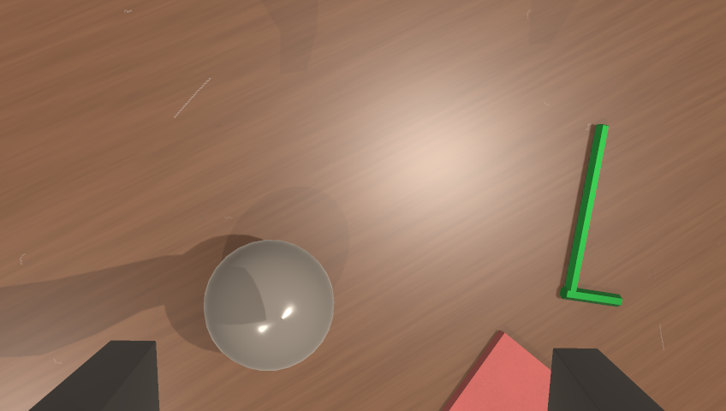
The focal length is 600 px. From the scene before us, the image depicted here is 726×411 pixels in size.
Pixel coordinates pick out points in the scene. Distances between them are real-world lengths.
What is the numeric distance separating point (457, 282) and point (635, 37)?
0.135 meters

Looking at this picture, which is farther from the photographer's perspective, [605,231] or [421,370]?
[605,231]

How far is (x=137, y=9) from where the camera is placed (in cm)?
20.7

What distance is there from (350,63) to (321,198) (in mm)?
53

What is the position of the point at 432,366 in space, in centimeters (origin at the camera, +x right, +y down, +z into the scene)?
(2.9, 6.7, 25.0)

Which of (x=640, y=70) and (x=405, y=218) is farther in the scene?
(x=640, y=70)

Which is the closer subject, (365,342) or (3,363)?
(3,363)

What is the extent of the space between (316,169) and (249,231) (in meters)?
0.035

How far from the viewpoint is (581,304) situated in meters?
0.268

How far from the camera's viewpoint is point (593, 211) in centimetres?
26.6

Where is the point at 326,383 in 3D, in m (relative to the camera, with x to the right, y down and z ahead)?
(-0.014, 0.070, 0.237)

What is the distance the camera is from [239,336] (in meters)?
0.186

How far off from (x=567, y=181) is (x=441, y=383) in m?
0.102

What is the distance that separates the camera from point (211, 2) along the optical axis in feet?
0.702

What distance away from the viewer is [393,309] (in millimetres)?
243

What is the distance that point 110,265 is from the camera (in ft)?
0.694

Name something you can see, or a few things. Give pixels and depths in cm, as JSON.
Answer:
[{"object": "ball", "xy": [269, 305], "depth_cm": 18.4}, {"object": "hex key", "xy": [583, 229], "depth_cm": 26.0}]

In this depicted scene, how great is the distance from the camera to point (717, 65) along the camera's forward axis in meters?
0.280
